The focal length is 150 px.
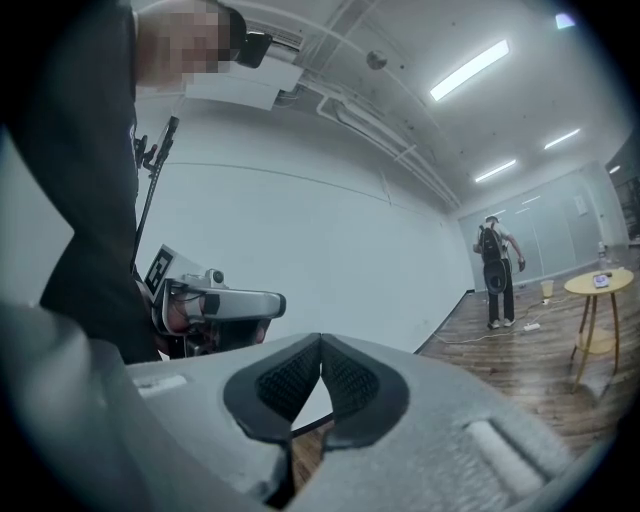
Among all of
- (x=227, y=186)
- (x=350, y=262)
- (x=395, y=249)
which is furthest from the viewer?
(x=395, y=249)

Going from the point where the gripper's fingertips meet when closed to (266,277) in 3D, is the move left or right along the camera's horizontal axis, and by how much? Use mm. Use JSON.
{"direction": "left", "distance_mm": 362}

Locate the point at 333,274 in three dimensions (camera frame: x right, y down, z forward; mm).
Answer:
(88, 133, 1218)

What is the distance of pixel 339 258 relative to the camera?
1.285m

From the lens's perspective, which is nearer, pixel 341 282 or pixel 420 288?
pixel 341 282

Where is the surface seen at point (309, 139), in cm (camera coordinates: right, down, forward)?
(-14.9, -135.0, 146.4)

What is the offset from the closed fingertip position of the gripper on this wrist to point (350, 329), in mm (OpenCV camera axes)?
(237, 535, 1065)

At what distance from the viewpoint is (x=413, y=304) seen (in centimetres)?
169.5

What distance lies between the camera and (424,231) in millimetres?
2366

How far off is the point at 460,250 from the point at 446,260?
1.573 metres

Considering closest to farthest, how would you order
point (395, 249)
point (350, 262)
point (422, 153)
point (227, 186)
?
point (227, 186), point (350, 262), point (395, 249), point (422, 153)

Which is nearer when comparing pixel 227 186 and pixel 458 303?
pixel 227 186

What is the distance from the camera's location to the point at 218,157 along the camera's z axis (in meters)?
0.929

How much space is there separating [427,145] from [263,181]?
3.495 m

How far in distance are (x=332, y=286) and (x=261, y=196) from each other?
889mm

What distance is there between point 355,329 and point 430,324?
149.0 cm

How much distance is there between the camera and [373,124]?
1.320m

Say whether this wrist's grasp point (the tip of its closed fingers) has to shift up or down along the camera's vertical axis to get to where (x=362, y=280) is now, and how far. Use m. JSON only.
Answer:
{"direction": "down", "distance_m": 0.152}

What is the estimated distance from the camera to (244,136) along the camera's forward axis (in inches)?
42.26

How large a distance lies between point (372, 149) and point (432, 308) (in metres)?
2.747

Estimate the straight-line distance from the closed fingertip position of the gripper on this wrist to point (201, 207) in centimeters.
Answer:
116.0

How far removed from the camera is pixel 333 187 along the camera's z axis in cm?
145.5

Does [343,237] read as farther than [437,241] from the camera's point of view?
No

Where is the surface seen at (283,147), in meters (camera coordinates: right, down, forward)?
(-0.379, -1.075, 1.258)

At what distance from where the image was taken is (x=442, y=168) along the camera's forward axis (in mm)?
2985

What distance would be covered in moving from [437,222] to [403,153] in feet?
6.720

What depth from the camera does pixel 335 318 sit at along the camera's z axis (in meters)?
1.128
